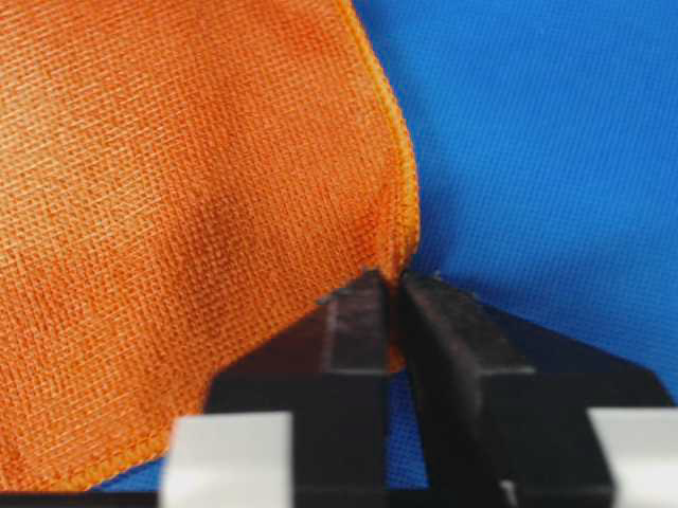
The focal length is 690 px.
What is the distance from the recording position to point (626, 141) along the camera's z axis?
0.531ft

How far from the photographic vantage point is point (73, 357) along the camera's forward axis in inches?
6.31

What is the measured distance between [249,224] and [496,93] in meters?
0.067

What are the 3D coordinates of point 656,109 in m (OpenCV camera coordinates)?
(0.076, -0.037, 0.163)

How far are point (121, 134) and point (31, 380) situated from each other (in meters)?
0.062

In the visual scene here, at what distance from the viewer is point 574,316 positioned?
0.156 meters

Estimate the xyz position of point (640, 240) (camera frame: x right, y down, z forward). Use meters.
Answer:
(0.070, -0.005, 0.157)

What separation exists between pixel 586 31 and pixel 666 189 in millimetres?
43

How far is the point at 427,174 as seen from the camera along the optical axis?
0.524ft

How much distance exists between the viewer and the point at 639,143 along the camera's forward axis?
16.2 cm

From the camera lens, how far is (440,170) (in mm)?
160

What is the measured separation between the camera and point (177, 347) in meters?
0.161

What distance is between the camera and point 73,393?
0.159m

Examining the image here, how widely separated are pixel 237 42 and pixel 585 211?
9.4cm

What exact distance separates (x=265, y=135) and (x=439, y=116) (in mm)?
42

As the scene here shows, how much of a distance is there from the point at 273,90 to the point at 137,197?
4.3 cm

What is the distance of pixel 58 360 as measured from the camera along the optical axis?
160mm

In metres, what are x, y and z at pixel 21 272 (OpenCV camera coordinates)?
(-0.074, 0.002, 0.162)
